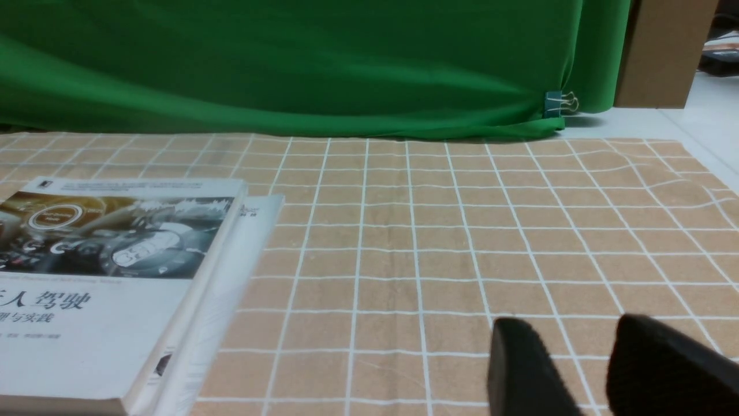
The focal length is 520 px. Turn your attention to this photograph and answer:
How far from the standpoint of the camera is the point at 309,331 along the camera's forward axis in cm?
32.7

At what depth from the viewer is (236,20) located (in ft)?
1.87

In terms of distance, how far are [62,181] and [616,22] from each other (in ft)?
1.97

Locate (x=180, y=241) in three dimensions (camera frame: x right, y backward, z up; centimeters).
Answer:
(-15.0, -39.4, -1.8)

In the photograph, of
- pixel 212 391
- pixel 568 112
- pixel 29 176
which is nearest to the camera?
pixel 212 391

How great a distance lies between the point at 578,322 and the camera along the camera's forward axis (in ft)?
1.07

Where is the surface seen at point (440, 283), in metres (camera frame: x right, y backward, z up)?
(0.042, -0.362, -0.046)

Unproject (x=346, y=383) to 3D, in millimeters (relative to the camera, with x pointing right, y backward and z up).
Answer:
(-19, -292, -92)

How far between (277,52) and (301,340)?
0.38 meters

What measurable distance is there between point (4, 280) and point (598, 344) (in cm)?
39.0

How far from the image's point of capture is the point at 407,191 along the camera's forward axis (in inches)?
18.88

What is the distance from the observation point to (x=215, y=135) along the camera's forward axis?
23.88 inches

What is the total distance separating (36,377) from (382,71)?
1.471ft

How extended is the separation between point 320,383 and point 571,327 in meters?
0.16

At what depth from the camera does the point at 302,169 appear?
522 millimetres

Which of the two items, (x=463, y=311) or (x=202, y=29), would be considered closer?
(x=463, y=311)

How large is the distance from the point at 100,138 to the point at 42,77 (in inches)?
3.48

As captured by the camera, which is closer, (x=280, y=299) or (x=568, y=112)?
(x=280, y=299)

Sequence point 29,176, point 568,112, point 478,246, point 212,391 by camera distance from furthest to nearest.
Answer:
1. point 568,112
2. point 29,176
3. point 478,246
4. point 212,391

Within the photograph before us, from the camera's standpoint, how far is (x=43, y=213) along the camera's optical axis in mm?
434

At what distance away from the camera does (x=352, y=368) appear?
30.1 centimetres

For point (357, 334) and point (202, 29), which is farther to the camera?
point (202, 29)

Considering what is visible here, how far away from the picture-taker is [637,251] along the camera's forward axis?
0.39 meters
